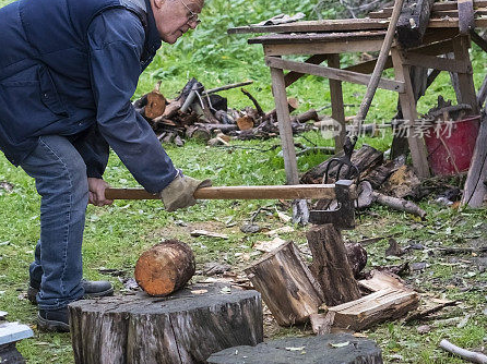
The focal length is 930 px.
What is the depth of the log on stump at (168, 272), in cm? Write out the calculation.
Opposite edges: (134, 268), (195, 268)
Physical size ~ 27.4 cm
Size in the image = 195 - 134 = 61 px
Depth = focal length * physical size / size in the image = 930 * 27.4 / 61 = 417.7 cm
